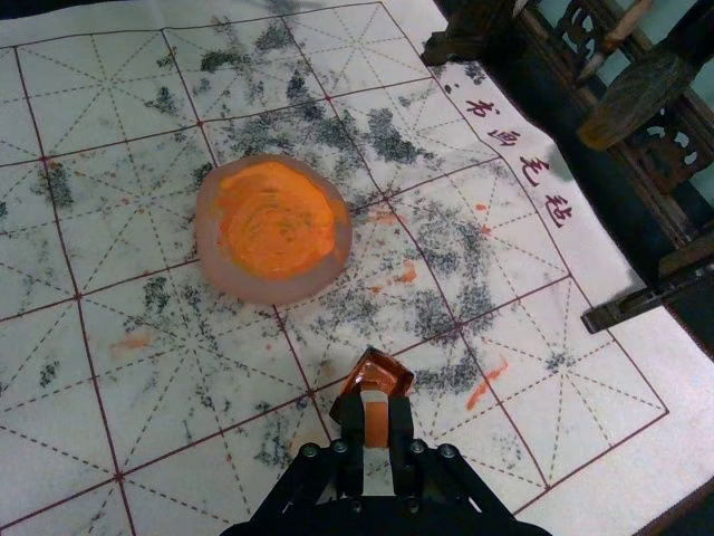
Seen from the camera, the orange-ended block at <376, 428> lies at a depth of 5.9 inches.
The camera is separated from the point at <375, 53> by 14.5 inches.
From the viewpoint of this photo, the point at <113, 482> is 8.1 inches away.
